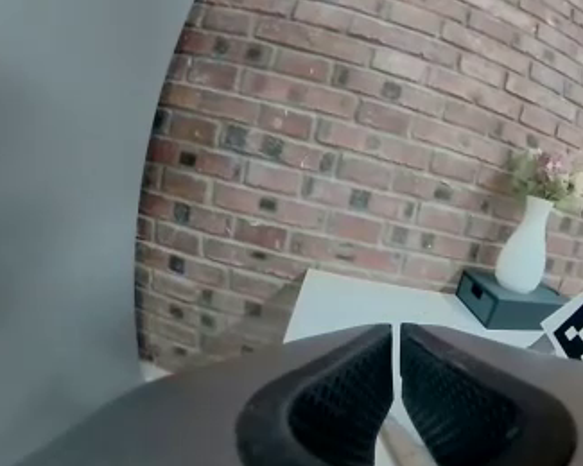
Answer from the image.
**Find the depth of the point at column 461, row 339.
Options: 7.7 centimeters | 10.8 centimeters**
7.7 centimeters

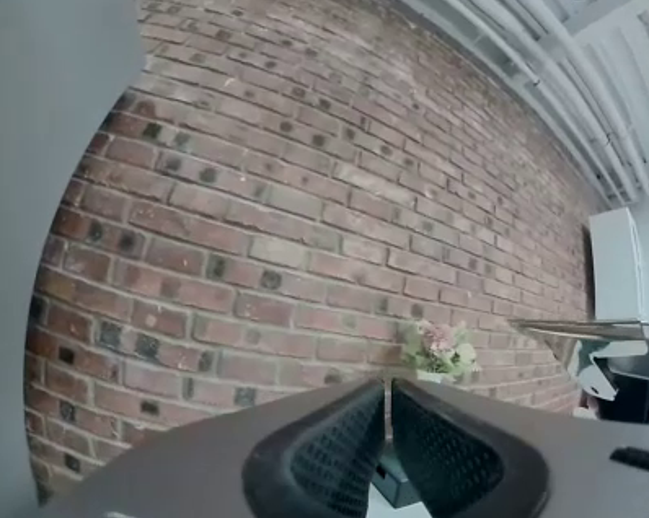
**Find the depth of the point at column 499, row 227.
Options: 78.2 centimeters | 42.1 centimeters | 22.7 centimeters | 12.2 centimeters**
78.2 centimeters

